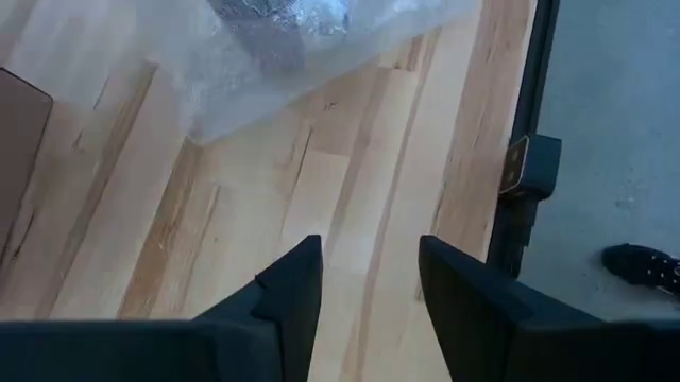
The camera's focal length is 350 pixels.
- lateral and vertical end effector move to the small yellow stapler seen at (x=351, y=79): small yellow stapler not found
- range to the wrap seen at (x=288, y=53): 36.9 cm
